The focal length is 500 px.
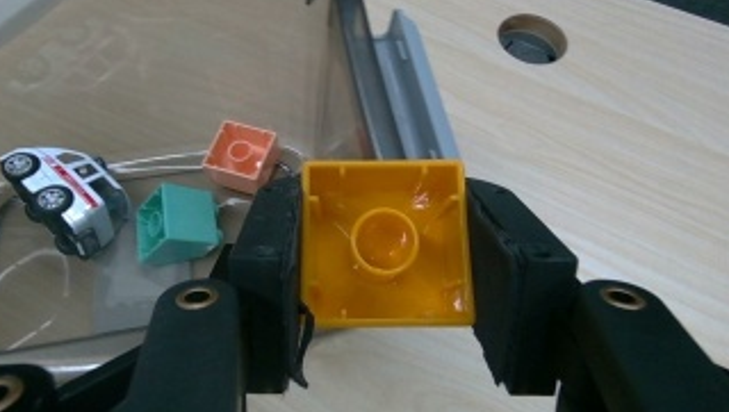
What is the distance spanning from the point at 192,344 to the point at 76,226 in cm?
20.2

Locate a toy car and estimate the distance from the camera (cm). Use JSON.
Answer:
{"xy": [64, 196], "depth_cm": 22.9}

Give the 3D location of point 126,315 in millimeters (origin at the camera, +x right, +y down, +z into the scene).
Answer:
(-122, 56, 249)

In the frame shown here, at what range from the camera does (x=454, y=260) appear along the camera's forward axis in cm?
9.6

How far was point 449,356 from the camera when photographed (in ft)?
0.831

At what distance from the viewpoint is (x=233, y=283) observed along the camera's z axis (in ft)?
0.243

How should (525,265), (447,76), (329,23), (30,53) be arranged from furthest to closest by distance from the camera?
(447,76) → (30,53) → (329,23) → (525,265)

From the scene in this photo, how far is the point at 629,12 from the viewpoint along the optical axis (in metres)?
0.375

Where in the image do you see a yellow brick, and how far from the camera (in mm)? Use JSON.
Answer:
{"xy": [388, 244], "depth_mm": 98}

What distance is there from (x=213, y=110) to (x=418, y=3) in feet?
0.602

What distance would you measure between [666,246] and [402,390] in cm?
17.2

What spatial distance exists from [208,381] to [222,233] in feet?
0.714

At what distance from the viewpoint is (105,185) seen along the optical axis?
0.244 m

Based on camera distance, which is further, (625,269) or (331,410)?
(625,269)

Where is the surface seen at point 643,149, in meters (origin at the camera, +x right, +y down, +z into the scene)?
(0.175, -0.036, 0.318)

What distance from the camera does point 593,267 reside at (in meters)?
0.280

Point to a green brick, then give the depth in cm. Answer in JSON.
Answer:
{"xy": [176, 224], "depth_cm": 24.3}

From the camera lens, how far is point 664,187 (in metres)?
0.306

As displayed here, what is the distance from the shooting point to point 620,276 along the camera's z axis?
10.96 inches

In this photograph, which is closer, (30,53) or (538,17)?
(30,53)

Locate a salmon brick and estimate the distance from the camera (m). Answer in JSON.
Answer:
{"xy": [244, 153], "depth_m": 0.274}
